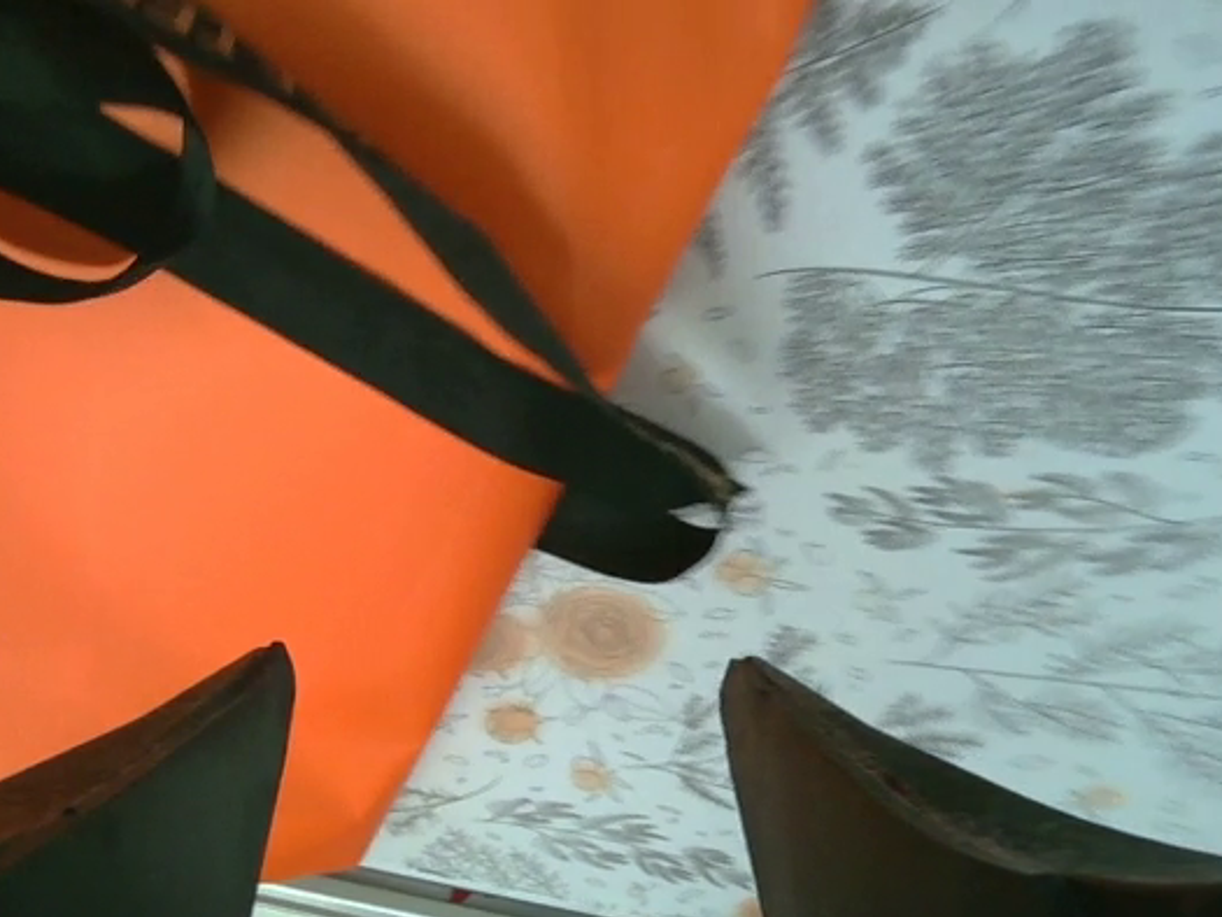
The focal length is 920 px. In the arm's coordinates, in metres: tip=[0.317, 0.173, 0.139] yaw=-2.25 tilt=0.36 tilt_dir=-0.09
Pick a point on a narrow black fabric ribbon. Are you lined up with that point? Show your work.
Narrow black fabric ribbon: at (5, 82)
Spot straight below the gripper: (587, 426)
Error right in the picture: about -0.108 m
Error up in the picture: about 0.080 m
Picture right, in the arm's axes = (cos(yaw), sin(yaw)) = (cos(-2.25), sin(-2.25)) = (-0.628, -0.778)
Picture up, in the arm's axes = (-sin(yaw), cos(yaw)) = (0.778, -0.628)
Move = error right * picture right + error up * picture up = -0.108 * (-0.628, -0.778) + 0.080 * (0.778, -0.628) = (0.130, 0.034) m
Goal = tip + move = (0.317, 0.173) + (0.130, 0.034) = (0.447, 0.207) m
Distance to move = sqrt(0.130^2 + 0.034^2) = 0.134 m
Lined up (within 0.02 m)? 0.134 >= 0.02, so no
